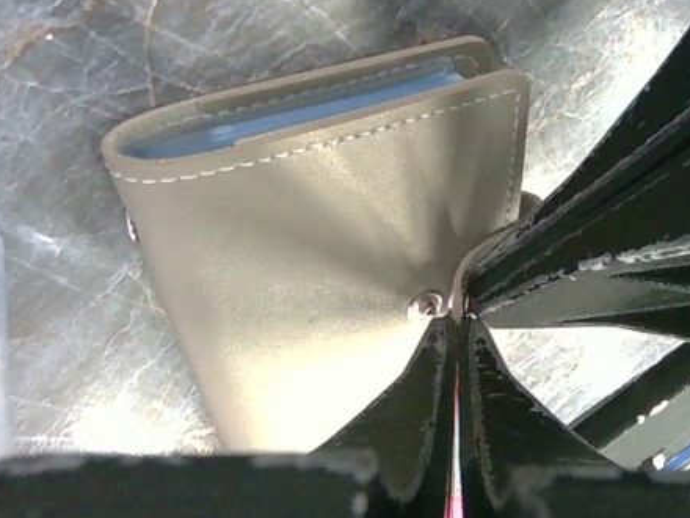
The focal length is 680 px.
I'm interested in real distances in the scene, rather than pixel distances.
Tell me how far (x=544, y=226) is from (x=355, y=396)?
0.068 metres

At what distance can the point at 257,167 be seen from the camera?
0.397ft

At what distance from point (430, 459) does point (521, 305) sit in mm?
63

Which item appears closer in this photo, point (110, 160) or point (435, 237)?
point (110, 160)

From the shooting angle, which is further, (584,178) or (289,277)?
(289,277)

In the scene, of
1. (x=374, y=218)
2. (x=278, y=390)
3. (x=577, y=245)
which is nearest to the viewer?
(x=577, y=245)

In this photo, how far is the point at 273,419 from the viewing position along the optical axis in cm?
16.6

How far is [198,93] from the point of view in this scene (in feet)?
0.414

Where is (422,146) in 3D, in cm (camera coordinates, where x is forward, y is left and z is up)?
(12.7, -1.5, 2.1)

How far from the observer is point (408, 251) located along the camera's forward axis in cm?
14.1

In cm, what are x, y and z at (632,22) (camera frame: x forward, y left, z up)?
(14.7, -6.6, 5.5)

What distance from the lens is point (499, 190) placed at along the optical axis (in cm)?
13.8

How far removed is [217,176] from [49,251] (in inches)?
1.49

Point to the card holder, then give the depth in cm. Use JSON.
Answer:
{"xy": [308, 229], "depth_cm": 13.1}

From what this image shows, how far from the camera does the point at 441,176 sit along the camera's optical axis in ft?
0.432

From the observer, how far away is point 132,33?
11.7 cm

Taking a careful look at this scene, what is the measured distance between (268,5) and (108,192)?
45 millimetres

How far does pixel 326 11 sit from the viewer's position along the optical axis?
124 mm
